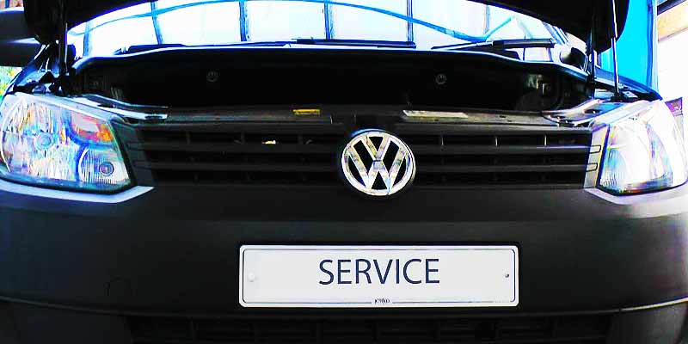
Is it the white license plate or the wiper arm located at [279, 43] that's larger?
Going with the wiper arm.
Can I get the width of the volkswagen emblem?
About 14 centimeters, judging by the image.
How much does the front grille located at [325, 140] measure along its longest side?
Somewhere around 85 centimeters.
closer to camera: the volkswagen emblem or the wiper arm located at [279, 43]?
That's the volkswagen emblem.
